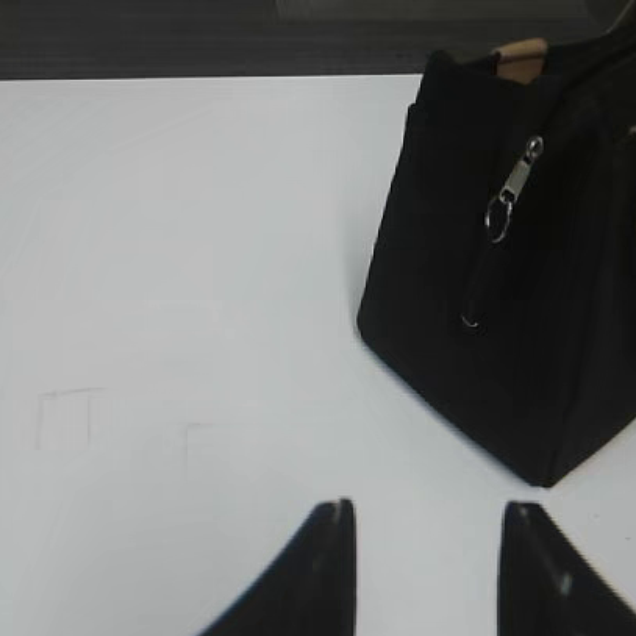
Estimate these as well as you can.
Is the pointing axis of your fingers within 20 millimeters of the zipper @ <514, 191>? (yes/no) No.
Robot self-check: advance 300 millimeters in gripper direction; still short of the zipper @ <514, 191>? (yes/no) No.
